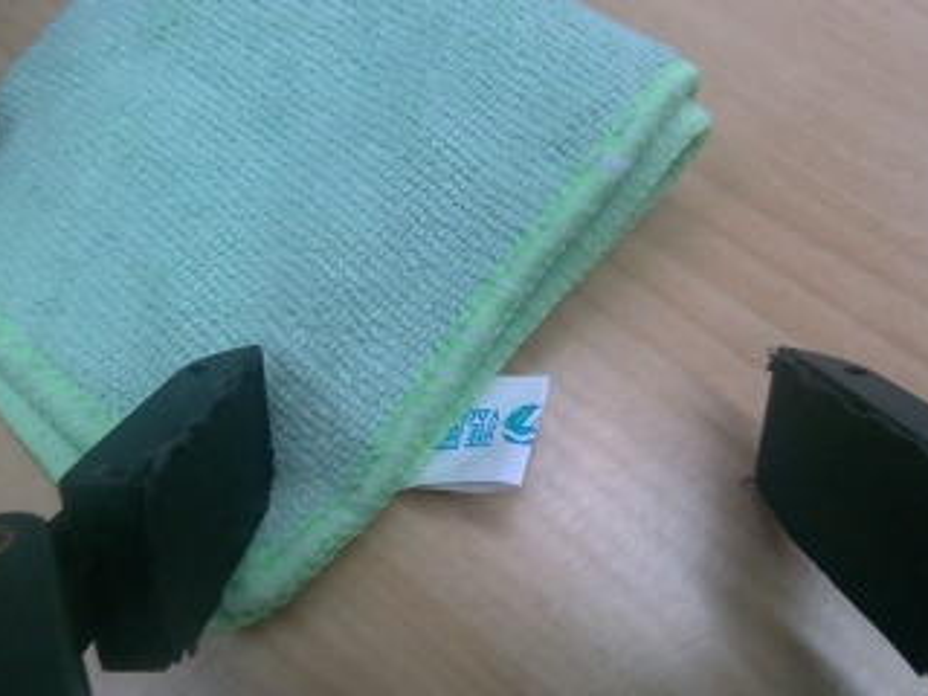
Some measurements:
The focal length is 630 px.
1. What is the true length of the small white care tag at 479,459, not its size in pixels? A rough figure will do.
2 cm
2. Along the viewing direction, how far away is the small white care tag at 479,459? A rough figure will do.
10 cm
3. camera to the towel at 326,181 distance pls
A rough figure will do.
10 cm
